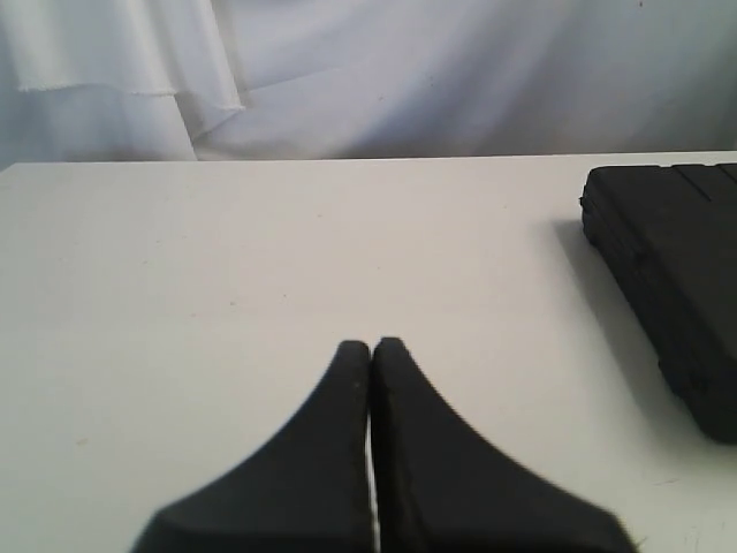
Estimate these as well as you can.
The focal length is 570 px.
farther from camera: the spot at pixel (261, 326) than the case?
Yes.
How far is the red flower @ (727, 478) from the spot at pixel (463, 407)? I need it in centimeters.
No red flower in view.
Is the spot at pixel (676, 159) nearer the camera than the spot at pixel (101, 444) is?
No.
